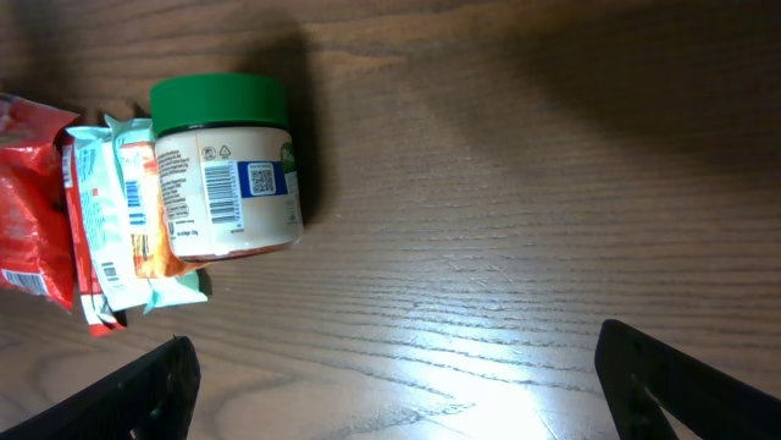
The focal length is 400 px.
> Between the jar and the image centre, which has the larger pixel x-coordinate, the centre or the object?
the centre
> If the photo is revealed on screen with a downward wipe, which of the red snack packet near column 37, row 258 or the jar shows up first?
the jar
> For a person standing opposite the camera and facing it, which side of the jar is the red snack packet near column 37, row 258 on from their point of view, left or right?
right
> Seen from the wrist camera, if the gripper carried a box over to the red snack packet near column 37, row 258, which way would the gripper move, left or right?
left
> Would the jar need a longer hook than the red snack packet near column 37, row 258 to pull it in to the camera?
no
> Taking image rows numbered from the bottom, is the row of the jar minus the row of the red snack packet near column 37, row 258 positive or negative?
positive
